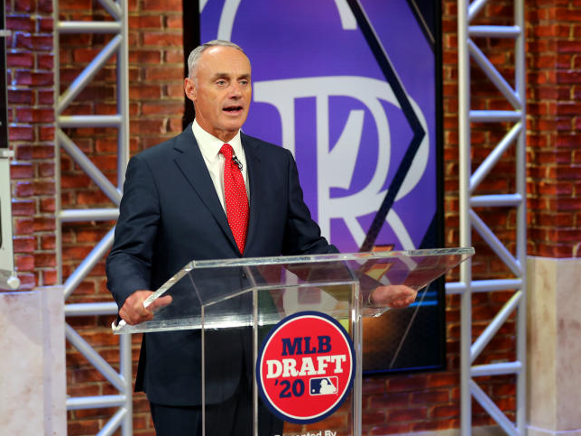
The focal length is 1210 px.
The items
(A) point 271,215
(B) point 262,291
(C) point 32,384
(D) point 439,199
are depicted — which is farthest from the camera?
(D) point 439,199

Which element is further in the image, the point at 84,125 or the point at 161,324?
the point at 84,125

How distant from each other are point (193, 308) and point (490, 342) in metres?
4.07

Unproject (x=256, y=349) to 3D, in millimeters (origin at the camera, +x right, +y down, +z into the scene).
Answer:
(-82, 318, 2929)

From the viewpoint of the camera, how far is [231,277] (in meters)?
2.90

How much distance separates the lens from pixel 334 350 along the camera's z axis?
304cm

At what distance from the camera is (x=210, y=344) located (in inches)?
118

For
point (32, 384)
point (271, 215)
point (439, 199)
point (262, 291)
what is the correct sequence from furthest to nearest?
point (439, 199) → point (32, 384) → point (271, 215) → point (262, 291)

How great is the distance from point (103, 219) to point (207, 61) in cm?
257

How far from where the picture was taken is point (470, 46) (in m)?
6.48

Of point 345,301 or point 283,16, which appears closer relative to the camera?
point 345,301

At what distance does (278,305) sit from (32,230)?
2.66m

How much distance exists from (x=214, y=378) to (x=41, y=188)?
2701 millimetres

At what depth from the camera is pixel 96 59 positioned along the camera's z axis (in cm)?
573

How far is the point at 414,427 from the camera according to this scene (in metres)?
6.59

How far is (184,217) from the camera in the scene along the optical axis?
342 cm

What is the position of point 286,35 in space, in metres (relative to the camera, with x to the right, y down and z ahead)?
(-0.02, -0.91, 6.08)

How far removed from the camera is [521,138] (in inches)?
260

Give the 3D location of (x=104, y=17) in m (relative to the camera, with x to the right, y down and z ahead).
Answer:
(-0.90, -0.97, 5.85)

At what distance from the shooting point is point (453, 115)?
6590 millimetres

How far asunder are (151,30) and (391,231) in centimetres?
161

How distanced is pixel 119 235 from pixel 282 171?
0.53m

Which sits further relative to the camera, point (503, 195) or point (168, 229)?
point (503, 195)
